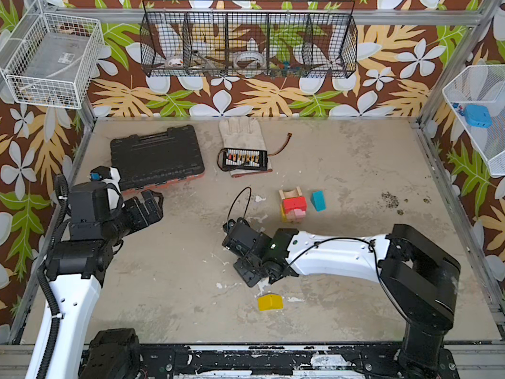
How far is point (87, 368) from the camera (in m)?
0.583
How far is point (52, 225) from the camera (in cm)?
102.1
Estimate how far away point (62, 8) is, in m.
0.934
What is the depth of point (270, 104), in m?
1.224
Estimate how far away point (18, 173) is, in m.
0.866
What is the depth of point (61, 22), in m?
0.928
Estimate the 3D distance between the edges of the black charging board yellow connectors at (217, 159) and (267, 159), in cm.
15.7
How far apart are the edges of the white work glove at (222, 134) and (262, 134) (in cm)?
13.4
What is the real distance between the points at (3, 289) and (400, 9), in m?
1.215
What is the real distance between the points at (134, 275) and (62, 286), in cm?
41.8
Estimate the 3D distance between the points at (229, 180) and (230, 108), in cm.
29.5
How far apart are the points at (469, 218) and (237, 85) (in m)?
0.812
